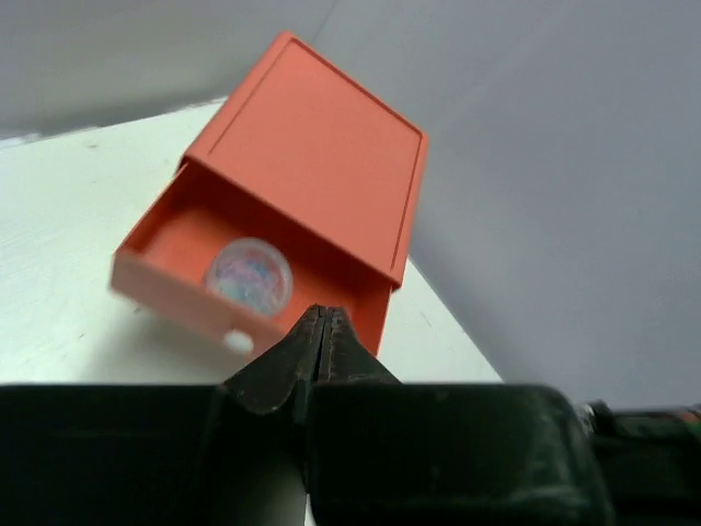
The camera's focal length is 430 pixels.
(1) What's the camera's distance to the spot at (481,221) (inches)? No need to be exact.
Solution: 26
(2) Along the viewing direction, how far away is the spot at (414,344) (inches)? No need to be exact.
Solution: 24
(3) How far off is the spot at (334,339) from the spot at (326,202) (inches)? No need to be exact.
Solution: 9
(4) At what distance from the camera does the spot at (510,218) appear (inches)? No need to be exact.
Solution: 24
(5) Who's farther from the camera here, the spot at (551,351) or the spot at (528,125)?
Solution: spot at (551,351)
